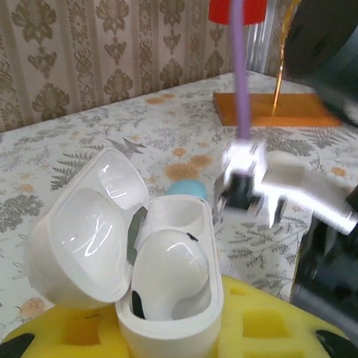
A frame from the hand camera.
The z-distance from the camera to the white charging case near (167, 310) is 6.1 centimetres.
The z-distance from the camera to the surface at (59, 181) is 39.8 centimetres.
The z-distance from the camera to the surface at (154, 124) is 54.8 centimetres.
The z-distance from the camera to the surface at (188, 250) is 6.0 centimetres.
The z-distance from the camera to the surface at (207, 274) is 6.3 centimetres.
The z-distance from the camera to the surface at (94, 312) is 6.8 centimetres.
